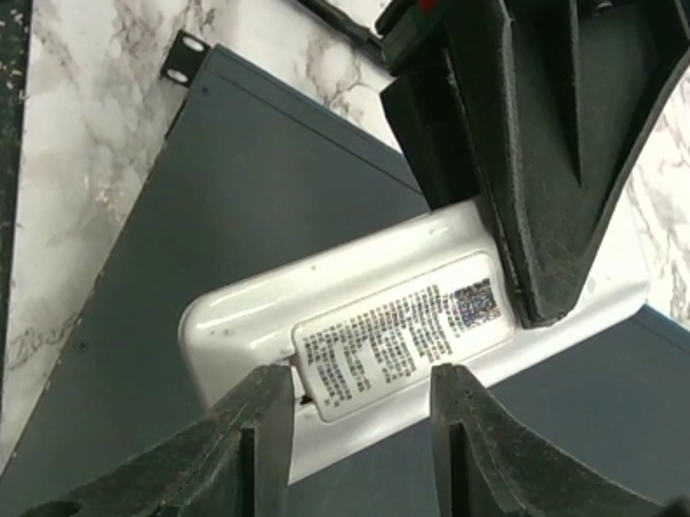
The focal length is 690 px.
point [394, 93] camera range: 21 cm.
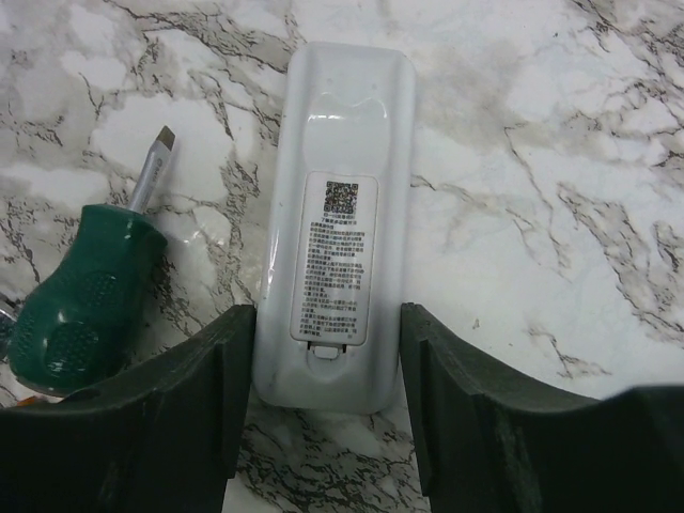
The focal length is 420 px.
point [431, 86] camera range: 17 cm.
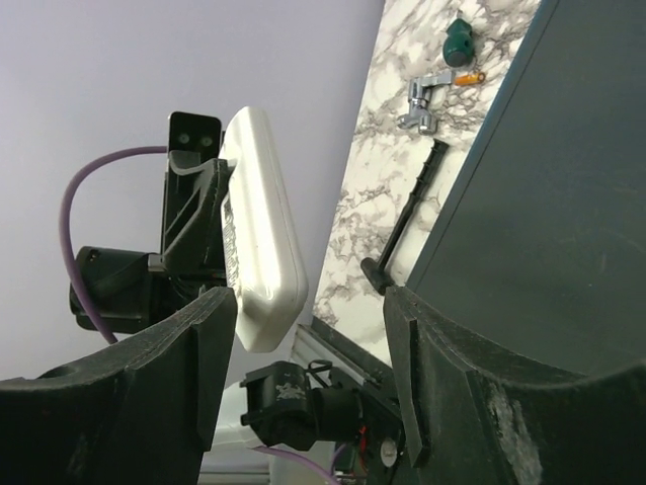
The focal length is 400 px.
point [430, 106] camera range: 52 cm.
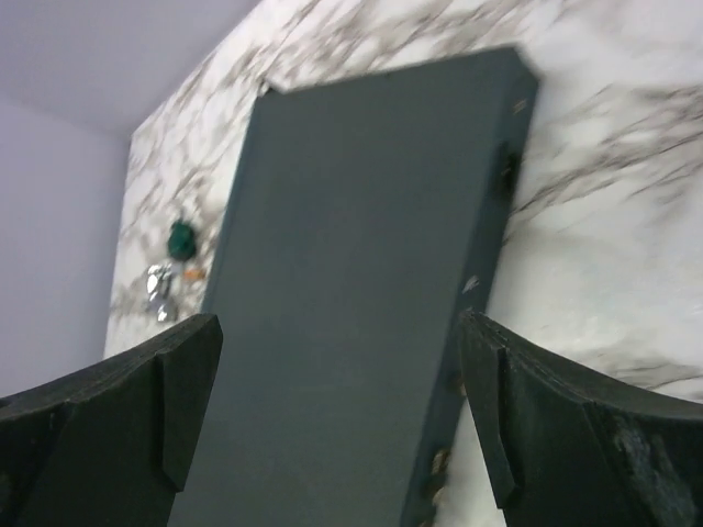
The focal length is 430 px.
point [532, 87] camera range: 27 cm.
